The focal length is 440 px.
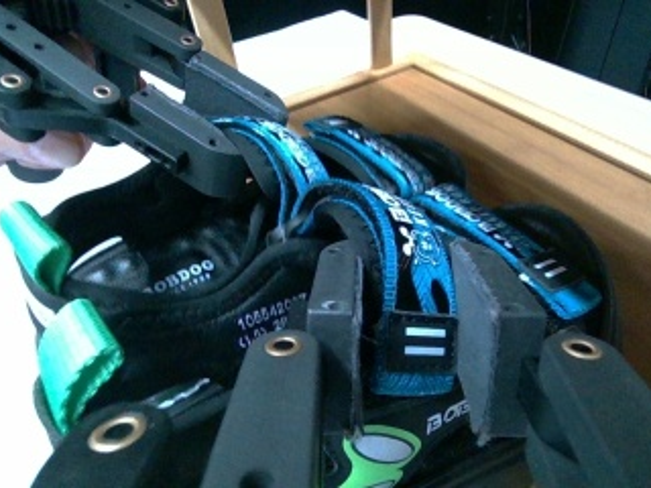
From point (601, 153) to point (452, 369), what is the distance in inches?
9.75

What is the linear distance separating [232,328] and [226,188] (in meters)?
0.051

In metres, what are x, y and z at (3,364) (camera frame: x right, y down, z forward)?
(-0.152, 0.057, 0.222)

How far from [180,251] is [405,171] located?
93 mm

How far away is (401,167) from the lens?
16.7cm

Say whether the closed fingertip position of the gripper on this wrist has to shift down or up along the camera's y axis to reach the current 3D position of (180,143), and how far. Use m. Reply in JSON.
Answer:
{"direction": "up", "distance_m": 0.038}

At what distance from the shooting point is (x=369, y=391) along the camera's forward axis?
94 millimetres

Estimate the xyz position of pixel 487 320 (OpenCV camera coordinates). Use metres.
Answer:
(0.028, 0.013, 0.073)

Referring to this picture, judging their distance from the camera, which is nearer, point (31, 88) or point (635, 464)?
point (635, 464)

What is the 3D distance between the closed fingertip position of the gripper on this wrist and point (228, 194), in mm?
63

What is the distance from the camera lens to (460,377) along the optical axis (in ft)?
0.287

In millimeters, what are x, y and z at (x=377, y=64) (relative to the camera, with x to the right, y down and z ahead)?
(46, -158, 384)

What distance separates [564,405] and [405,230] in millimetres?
55

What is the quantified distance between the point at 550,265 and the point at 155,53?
163 millimetres

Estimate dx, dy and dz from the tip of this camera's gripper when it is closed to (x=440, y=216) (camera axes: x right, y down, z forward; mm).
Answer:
(19, -15, 30)

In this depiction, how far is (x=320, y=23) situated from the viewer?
508 mm

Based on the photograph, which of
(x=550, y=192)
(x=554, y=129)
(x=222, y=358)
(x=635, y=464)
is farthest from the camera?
(x=554, y=129)

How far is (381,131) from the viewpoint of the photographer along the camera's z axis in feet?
1.045

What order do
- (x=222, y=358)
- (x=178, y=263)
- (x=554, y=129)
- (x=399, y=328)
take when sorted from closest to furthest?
1. (x=399, y=328)
2. (x=222, y=358)
3. (x=178, y=263)
4. (x=554, y=129)

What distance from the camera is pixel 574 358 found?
6.2 centimetres

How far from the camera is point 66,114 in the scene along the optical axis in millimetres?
135

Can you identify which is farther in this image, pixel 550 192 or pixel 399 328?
pixel 550 192

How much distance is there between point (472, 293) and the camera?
0.082 m

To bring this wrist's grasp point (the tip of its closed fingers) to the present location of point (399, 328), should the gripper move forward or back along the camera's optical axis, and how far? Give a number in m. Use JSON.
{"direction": "back", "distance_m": 0.021}

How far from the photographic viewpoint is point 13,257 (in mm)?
281

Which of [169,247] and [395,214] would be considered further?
[169,247]

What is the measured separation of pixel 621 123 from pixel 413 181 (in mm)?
225
